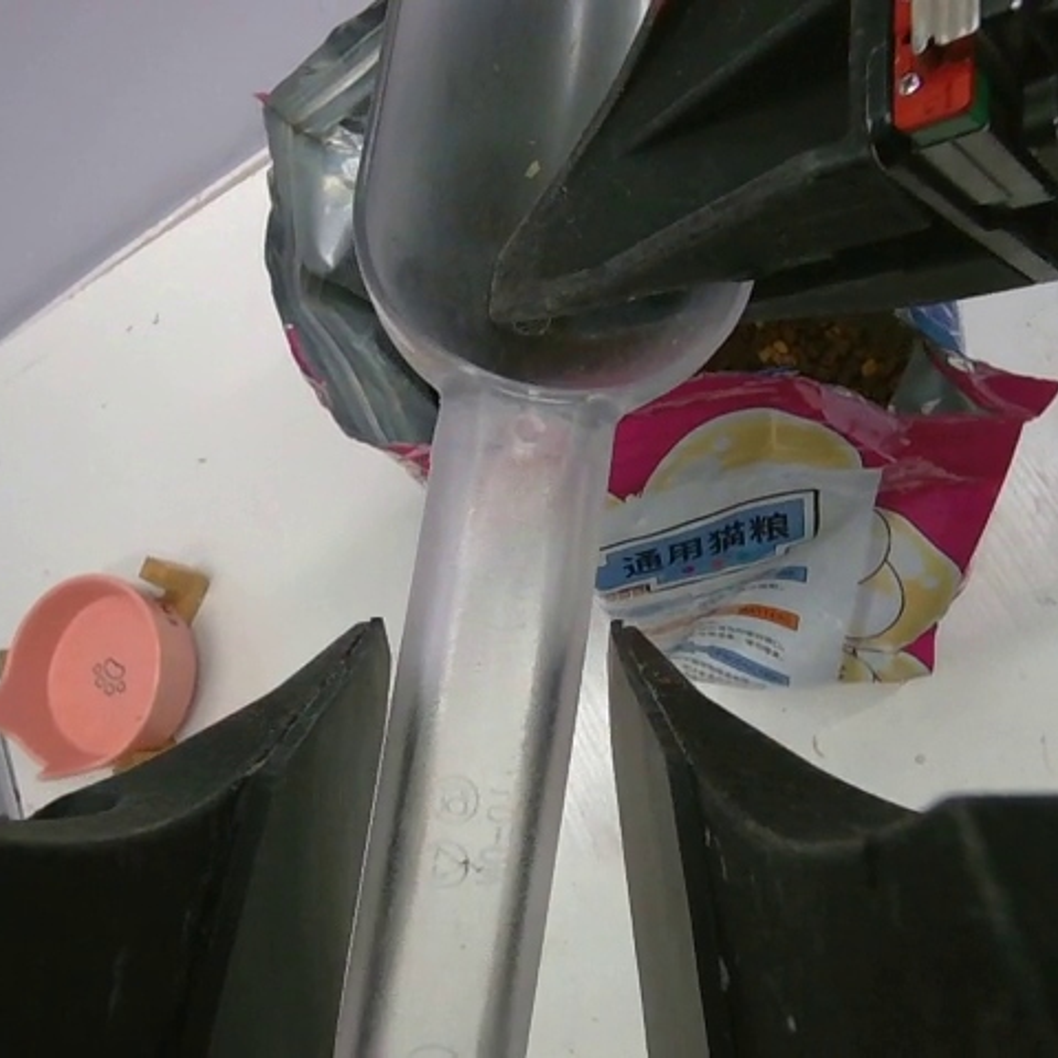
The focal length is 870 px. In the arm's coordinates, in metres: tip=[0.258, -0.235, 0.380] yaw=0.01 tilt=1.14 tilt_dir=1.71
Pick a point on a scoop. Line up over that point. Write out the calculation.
Scoop: at (492, 89)
Going straight down, the gripper lands at: (497, 648)
Gap right in the image ≈ 0.004 m
Gap up in the image ≈ 0.100 m
Image right, in the arm's axes = (cos(yaw), sin(yaw)) = (cos(0.01), sin(0.01)) = (1.000, 0.010)
Image up, in the arm's axes = (-sin(yaw), cos(yaw)) = (-0.010, 1.000)
Move = gap right × image right + gap up × image up = 0.004 × (1.000, 0.010) + 0.100 × (-0.010, 1.000) = (0.003, 0.100) m
Goal = tip + move = (0.258, -0.235) + (0.003, 0.100) = (0.261, -0.135) m
Distance to move = √(0.003² + 0.100²) = 0.100 m
Already lined up (within 0.02 m)? 0.100 ≥ 0.02, so no
